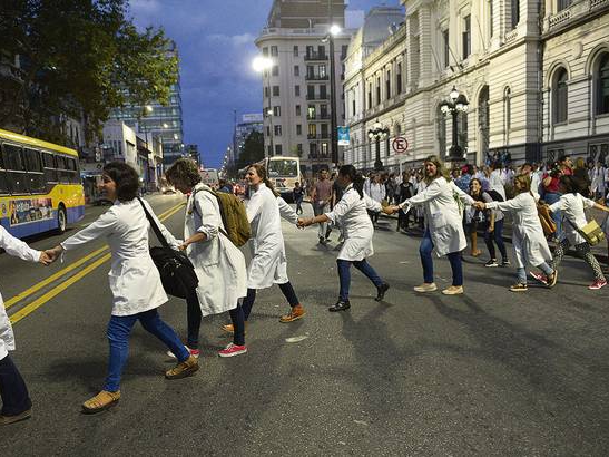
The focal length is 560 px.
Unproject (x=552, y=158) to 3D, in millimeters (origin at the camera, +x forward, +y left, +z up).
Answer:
(28395, -12336, 3461)

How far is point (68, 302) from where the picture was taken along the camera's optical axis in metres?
6.98

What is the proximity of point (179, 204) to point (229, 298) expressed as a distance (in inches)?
1211

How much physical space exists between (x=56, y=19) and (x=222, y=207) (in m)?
20.8

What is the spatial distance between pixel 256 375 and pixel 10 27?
23.5 m

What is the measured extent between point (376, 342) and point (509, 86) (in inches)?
1185

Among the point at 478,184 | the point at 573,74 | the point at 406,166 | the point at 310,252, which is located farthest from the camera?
the point at 406,166

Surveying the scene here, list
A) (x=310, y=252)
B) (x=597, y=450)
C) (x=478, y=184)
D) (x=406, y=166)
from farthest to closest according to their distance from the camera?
(x=406, y=166), (x=310, y=252), (x=478, y=184), (x=597, y=450)

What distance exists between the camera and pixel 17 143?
14.4 m

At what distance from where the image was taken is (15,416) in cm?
347

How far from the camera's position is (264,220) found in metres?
5.65

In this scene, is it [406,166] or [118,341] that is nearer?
[118,341]

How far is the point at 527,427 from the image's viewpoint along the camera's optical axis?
3.37 meters

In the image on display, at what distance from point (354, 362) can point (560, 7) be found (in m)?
29.4

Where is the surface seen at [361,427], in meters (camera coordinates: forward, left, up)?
(3.38, -0.34, -1.20)

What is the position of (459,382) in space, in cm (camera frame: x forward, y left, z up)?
(409, -112, -112)

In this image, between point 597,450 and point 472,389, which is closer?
point 597,450

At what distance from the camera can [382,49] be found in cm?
5508

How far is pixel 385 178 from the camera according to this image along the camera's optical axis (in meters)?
21.7

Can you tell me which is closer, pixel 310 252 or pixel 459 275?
pixel 459 275

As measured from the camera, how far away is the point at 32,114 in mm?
30384

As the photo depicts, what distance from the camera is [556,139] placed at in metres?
28.7

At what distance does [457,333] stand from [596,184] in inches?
735
